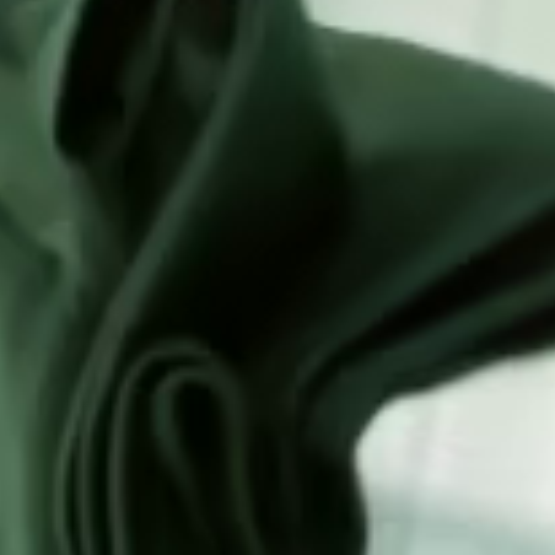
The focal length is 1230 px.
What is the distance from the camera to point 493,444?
13.87 inches

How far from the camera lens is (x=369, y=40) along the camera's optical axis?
1.184 ft

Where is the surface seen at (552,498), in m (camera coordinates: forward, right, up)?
(0.345, 0.074, -0.060)

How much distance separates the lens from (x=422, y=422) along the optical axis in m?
0.363

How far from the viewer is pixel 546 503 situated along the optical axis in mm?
346

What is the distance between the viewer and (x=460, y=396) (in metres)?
0.356

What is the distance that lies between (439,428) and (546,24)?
114mm

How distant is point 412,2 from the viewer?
0.353m

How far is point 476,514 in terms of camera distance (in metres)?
0.356

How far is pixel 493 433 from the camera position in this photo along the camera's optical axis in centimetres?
35.2

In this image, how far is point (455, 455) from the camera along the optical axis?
0.358 m

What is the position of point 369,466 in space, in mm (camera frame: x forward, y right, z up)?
(372, 27, -56)

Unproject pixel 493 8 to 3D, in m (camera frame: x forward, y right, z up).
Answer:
(0.341, 0.057, 0.072)
